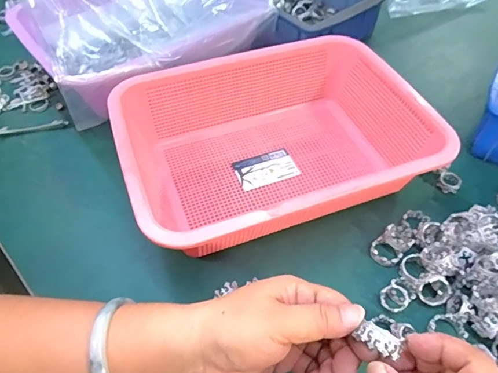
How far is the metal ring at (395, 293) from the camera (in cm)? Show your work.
Opposite edges: (382, 306), (407, 283)
True span ≈ 3.0 cm
Span in the image = √((407 - 382)² + (306 - 283)²) = 34 px
Focal length ≈ 390 px
Depth = focal length · true span / span in the image = 390 · 3.0 / 34 = 34.4 cm
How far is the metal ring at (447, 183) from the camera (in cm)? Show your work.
Opposite edges: (436, 182), (462, 182)
True span ≈ 2.8 cm
Span in the image = 462 - 436 = 26 px
Depth = focal length · true span / span in the image = 390 · 2.8 / 26 = 42.0 cm
